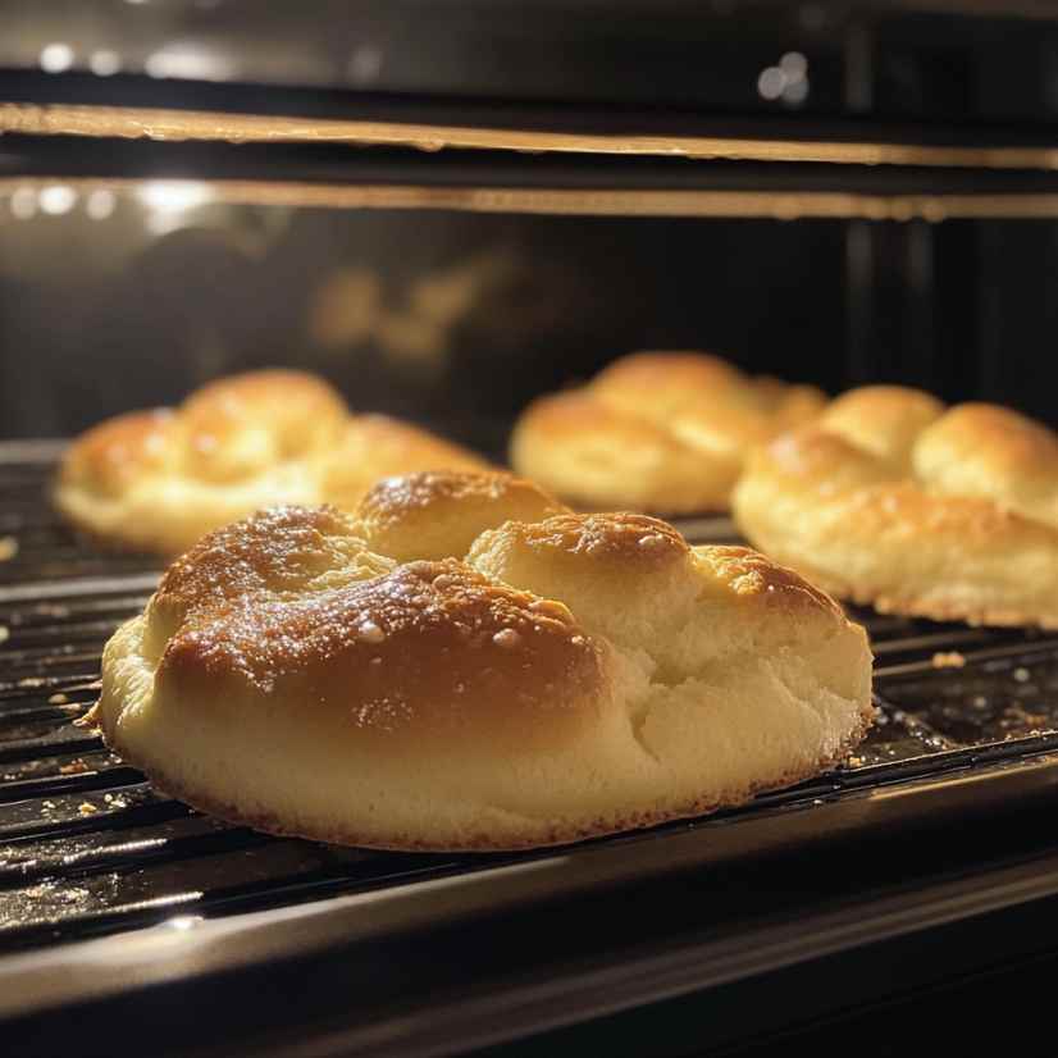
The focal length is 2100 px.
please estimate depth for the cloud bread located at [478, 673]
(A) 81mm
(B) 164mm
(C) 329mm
(C) 329mm
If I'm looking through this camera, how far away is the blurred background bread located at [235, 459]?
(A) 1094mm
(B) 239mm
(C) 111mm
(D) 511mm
(D) 511mm
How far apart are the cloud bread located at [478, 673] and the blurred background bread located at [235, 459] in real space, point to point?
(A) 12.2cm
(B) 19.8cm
(B) 19.8cm
